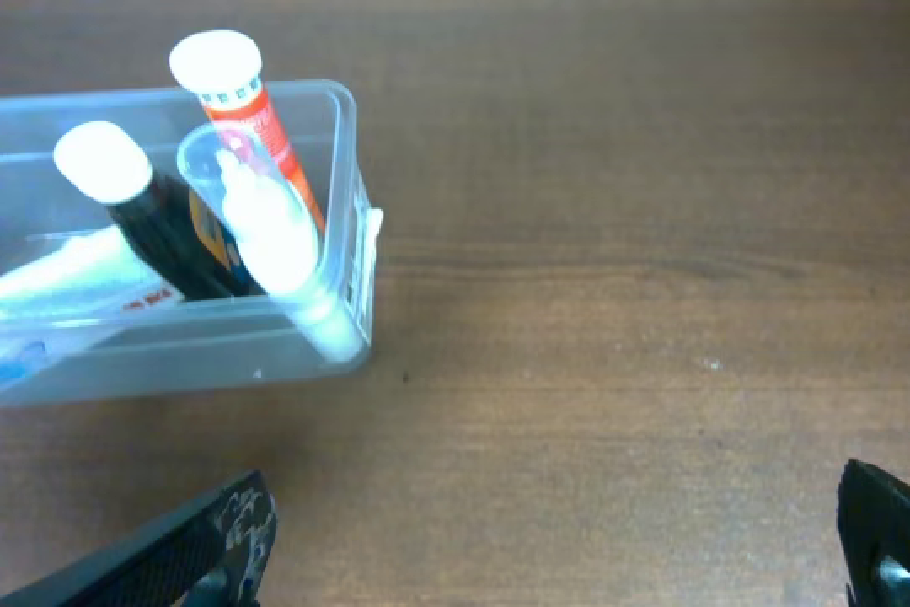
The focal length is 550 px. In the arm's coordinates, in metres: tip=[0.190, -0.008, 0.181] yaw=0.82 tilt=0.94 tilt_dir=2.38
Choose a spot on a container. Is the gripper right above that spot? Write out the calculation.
Container: at (203, 344)
Going straight down, the gripper lands at: (527, 569)
Error right in the picture: about -0.155 m
Error up in the picture: about 0.092 m
Picture right, in the arm's axes = (cos(yaw), sin(yaw)) = (cos(0.82), sin(0.82)) = (0.682, 0.731)
Picture up, in the arm's axes = (-sin(yaw), cos(yaw)) = (-0.731, 0.682)
Move = error right * picture right + error up * picture up = -0.155 * (0.682, 0.731) + 0.092 * (-0.731, 0.682) = (-0.173, -0.051) m
Goal = tip + move = (0.190, -0.008) + (-0.173, -0.051) = (0.017, -0.059) m
Distance to move = sqrt((-0.173)^2 + (-0.051)^2) = 0.180 m
Lined up (within 0.02 m)? 0.180 >= 0.02, so no
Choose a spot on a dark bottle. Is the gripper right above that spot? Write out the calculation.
Dark bottle: at (176, 235)
Going straight down, the gripper lands at: (527, 569)
Error right in the picture: about -0.178 m
Error up in the picture: about 0.145 m
Picture right, in the arm's axes = (cos(yaw), sin(yaw)) = (cos(0.82), sin(0.82)) = (0.682, 0.731)
Picture up, in the arm's axes = (-sin(yaw), cos(yaw)) = (-0.731, 0.682)
Move = error right * picture right + error up * picture up = -0.178 * (0.682, 0.731) + 0.145 * (-0.731, 0.682) = (-0.227, -0.031) m
Goal = tip + move = (0.190, -0.008) + (-0.227, -0.031) = (-0.037, -0.039) m
Distance to move = sqrt((-0.227)^2 + (-0.031)^2) = 0.229 m
Lined up (within 0.02 m)? 0.229 >= 0.02, so no
